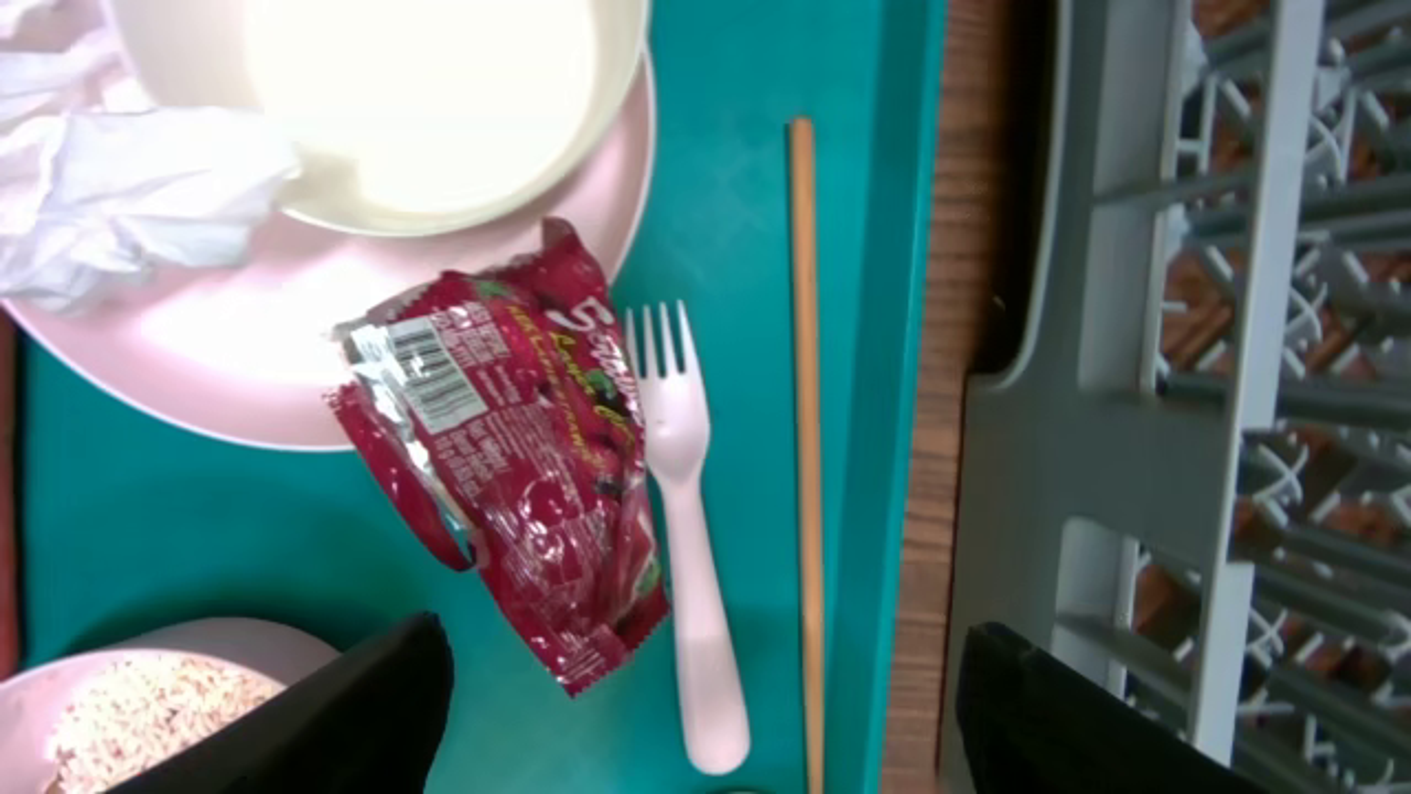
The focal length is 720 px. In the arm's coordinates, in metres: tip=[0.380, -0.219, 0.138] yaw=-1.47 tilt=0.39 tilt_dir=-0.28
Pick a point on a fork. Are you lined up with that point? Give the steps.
Fork: at (673, 393)
Going straight down, the gripper lands at: (649, 493)
Offset right in the image ≈ 0.009 m
Offset up in the image ≈ 0.023 m
Image right, in the arm's axes = (cos(yaw), sin(yaw)) = (cos(-1.47), sin(-1.47)) = (0.101, -0.995)
Image up, in the arm's axes = (-sin(yaw), cos(yaw)) = (0.995, 0.101)
Move = offset right × image right + offset up × image up = 0.009 × (0.101, -0.995) + 0.023 × (0.995, 0.101) = (0.024, -0.007) m
New position = tip + move = (0.380, -0.219) + (0.024, -0.007) = (0.404, -0.226) m
Length of the move = √(0.024² + (-0.007)²) = 0.025 m
Lined up (within 0.02 m)? 0.025 ≥ 0.02, so no
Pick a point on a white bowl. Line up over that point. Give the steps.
White bowl: at (203, 51)
Going straight down, the gripper lands at: (649, 493)
Offset right in the image ≈ -0.111 m
Offset up in the image ≈ 0.112 m
Image right, in the arm's axes = (cos(yaw), sin(yaw)) = (cos(-1.47), sin(-1.47)) = (0.101, -0.995)
Image up, in the arm's axes = (-sin(yaw), cos(yaw)) = (0.995, 0.101)
Move = offset right × image right + offset up × image up = -0.111 × (0.101, -0.995) + 0.112 × (0.995, 0.101) = (0.100, 0.122) m
New position = tip + move = (0.380, -0.219) + (0.100, 0.122) = (0.480, -0.097) m
Length of the move = √(0.100² + 0.122²) = 0.158 m
Already lined up (within 0.02 m)? 0.158 ≥ 0.02, so no
